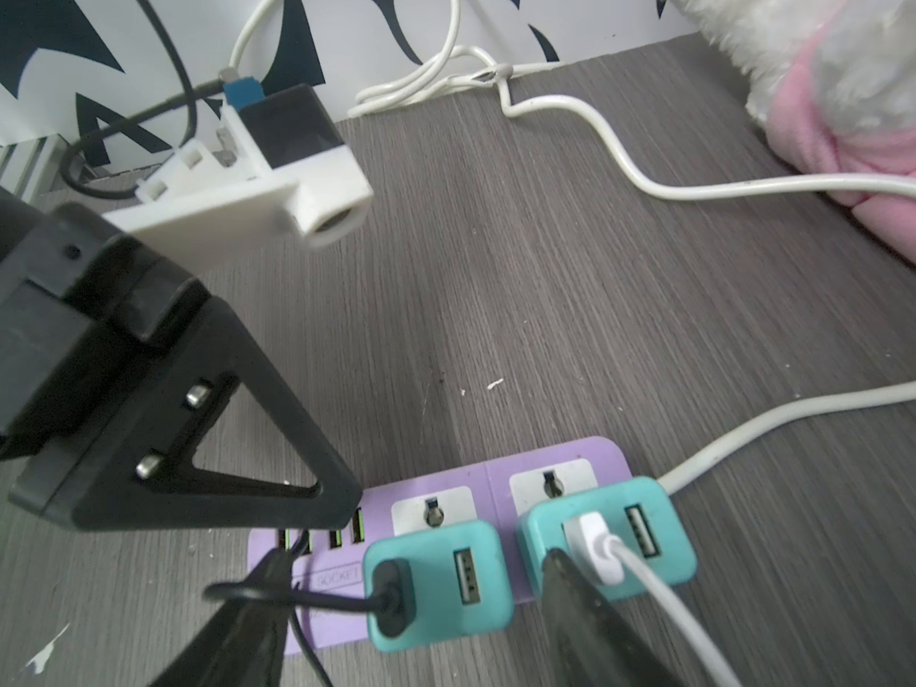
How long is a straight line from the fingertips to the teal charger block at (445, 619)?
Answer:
22 mm
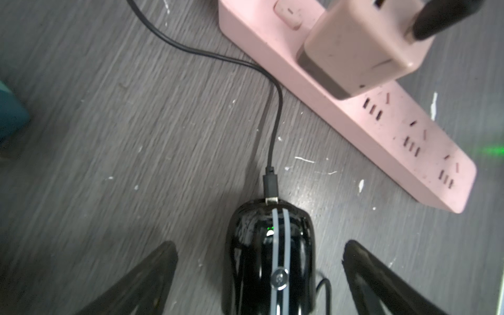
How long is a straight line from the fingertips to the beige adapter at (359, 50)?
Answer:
103 mm
